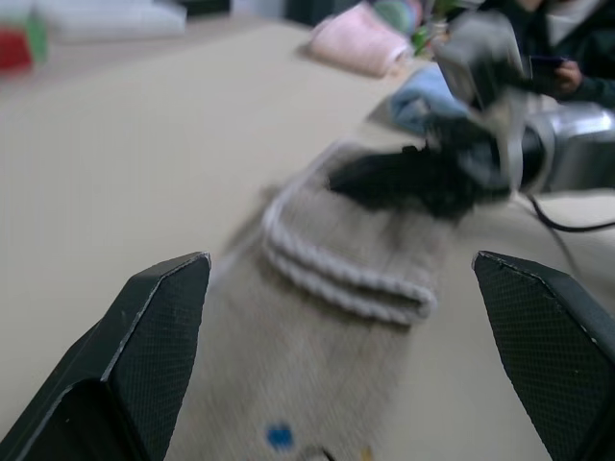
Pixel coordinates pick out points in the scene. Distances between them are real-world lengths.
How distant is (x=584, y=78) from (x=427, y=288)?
0.901 m

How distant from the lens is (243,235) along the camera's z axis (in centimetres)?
24.5

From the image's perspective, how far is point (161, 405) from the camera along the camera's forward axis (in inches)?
2.75

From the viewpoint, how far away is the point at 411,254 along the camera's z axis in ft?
0.764

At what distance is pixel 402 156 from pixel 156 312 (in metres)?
0.226

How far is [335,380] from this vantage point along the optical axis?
0.577 ft

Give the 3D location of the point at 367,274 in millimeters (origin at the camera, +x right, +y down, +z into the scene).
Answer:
(33, 23, 205)

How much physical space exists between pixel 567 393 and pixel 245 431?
0.399ft

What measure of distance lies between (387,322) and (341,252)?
0.156ft

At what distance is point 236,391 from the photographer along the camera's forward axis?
162 millimetres

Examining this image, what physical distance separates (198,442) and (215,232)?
0.128 meters

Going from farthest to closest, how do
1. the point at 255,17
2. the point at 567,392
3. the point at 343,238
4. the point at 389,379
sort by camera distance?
the point at 255,17 → the point at 343,238 → the point at 389,379 → the point at 567,392

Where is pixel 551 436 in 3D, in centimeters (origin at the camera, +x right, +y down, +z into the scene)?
(4.6, 3.8, 7.0)

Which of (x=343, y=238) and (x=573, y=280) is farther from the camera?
(x=343, y=238)

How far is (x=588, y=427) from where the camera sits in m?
0.061

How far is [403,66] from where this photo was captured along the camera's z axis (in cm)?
61.5

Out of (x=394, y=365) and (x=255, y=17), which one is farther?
(x=255, y=17)

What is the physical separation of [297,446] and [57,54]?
53.4 cm

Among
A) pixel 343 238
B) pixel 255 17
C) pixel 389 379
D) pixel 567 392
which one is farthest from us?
pixel 255 17

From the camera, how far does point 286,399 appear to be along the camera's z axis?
0.164 m

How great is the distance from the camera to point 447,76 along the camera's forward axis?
239mm

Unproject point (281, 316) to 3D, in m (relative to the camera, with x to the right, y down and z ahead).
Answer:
(-0.013, 0.044, 0.197)

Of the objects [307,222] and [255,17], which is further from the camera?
[255,17]
